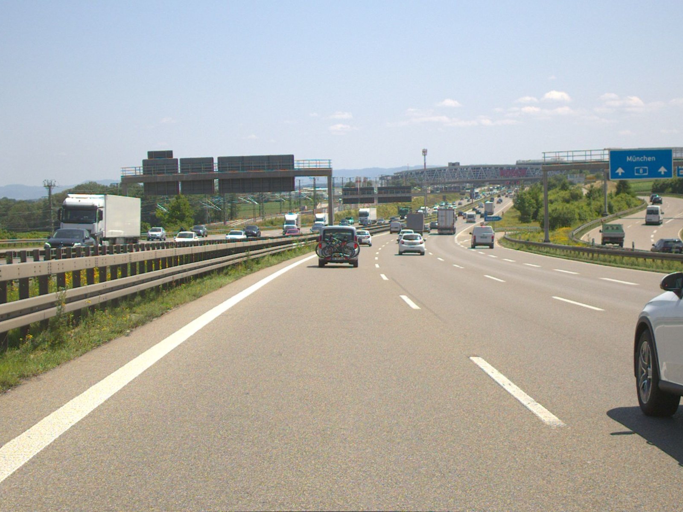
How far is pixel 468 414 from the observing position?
493 inches

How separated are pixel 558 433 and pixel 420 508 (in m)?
3.43

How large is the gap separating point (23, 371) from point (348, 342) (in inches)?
250

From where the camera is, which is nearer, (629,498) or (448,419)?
(629,498)

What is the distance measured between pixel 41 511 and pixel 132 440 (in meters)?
2.66

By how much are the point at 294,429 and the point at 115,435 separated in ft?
4.73

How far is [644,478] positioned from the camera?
30.6 feet

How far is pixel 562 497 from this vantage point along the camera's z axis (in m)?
8.71

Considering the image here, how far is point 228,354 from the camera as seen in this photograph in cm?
1843

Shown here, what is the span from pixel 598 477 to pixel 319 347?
10.4 meters

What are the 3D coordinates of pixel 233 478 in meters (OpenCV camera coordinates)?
(-0.67, 1.38, 9.12)

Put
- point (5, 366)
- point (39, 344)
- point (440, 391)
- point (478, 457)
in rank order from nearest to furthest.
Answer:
point (478, 457) < point (440, 391) < point (5, 366) < point (39, 344)

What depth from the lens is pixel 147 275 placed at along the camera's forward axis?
29718mm

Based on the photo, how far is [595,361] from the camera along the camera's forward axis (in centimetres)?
1825

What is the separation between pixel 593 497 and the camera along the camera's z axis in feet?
28.3

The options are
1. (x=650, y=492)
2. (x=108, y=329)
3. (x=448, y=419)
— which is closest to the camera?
(x=650, y=492)

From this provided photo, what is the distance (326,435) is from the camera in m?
11.2

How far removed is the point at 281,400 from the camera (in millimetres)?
13513

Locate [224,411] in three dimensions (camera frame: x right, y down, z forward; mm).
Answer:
(-1003, 1327, 12559)

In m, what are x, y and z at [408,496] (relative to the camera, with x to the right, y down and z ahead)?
(0.39, 1.40, 8.60)

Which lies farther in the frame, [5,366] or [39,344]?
[39,344]

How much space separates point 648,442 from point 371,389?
407cm

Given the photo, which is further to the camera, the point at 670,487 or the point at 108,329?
the point at 108,329
